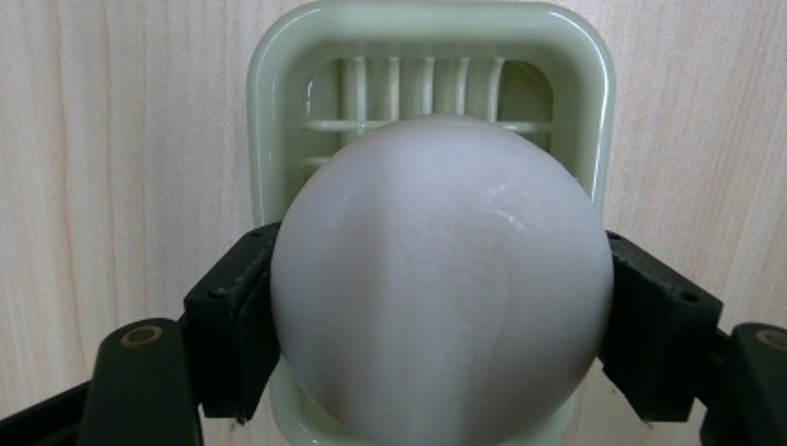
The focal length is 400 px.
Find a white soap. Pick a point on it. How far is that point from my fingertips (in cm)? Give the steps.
Where the fingertips would meet: at (428, 250), depth ≈ 11.4 cm
White soap: at (440, 279), depth ≈ 6.5 cm
Forward = object depth - fingertip depth = 6.5 - 11.4 = -4.9 cm
Right of the fingertips ≈ -0.2 cm
Down from the fingertips ≈ 0.2 cm
Straight-line distance = √(forward² + right² + down²) = √((-4.9)² + (-0.2)² + 0.2²) = 4.9 cm
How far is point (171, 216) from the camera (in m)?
0.128
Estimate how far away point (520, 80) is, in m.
0.108
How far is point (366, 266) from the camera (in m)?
0.065
